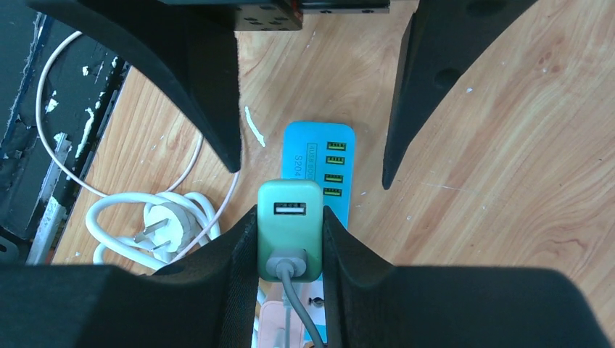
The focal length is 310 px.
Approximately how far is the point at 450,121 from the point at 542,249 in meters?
0.123

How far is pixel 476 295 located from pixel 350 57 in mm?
220

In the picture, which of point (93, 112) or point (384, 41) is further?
point (93, 112)

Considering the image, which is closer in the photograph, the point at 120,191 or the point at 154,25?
the point at 154,25

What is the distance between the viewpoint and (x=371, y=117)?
23.5cm

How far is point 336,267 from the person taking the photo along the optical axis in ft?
0.254

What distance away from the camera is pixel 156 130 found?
0.831ft

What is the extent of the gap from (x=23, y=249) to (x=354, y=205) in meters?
0.304

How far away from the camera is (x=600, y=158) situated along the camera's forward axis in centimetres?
22.3

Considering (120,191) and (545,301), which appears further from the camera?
(120,191)

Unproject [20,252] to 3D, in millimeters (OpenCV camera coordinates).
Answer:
(-261, 74, 284)

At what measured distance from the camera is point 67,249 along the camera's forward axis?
0.281 m

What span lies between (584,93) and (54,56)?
399 mm

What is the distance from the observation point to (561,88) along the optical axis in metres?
0.218

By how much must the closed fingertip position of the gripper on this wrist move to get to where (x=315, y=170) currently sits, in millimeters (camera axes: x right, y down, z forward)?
(13, -20, 63)

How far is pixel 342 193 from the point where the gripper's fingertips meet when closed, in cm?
7.1

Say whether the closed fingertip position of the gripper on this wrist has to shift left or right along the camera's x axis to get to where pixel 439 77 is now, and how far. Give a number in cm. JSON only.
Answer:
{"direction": "right", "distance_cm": 5.1}

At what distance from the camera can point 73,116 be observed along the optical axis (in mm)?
259

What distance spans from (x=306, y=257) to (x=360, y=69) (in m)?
0.160

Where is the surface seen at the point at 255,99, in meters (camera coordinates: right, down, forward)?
(-0.038, -0.056, 0.241)

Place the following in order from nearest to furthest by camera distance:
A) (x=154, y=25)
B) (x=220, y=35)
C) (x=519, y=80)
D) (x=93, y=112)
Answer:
(x=154, y=25), (x=220, y=35), (x=519, y=80), (x=93, y=112)

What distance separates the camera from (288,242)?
0.395ft

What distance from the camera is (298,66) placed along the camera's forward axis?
0.234m

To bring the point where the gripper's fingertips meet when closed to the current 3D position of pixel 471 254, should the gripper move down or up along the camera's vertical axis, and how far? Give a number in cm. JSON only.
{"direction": "down", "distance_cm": 4.5}

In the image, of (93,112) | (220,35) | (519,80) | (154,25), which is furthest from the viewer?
(93,112)

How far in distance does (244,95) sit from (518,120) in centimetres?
20.4

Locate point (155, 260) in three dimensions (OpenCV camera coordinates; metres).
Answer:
(-0.104, 0.062, 0.217)
